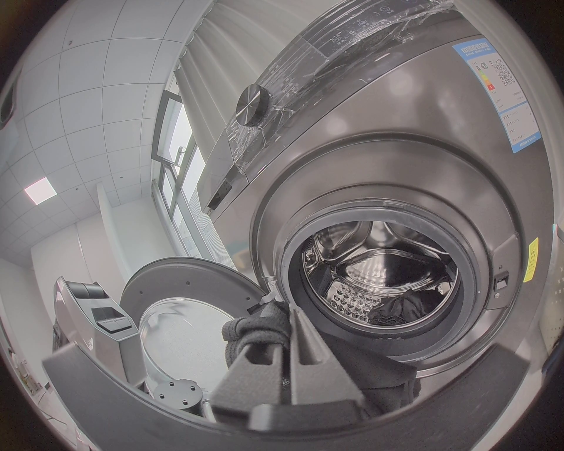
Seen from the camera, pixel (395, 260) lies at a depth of 41.3 cm.
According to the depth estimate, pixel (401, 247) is 37.8 cm from the camera.
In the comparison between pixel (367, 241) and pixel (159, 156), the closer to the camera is pixel (367, 241).
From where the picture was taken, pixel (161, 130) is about 178.4 cm away.
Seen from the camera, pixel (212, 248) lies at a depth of 236.4 cm.
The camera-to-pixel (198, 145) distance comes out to 115.1 cm.
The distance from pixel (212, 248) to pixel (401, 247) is 250.9 cm.
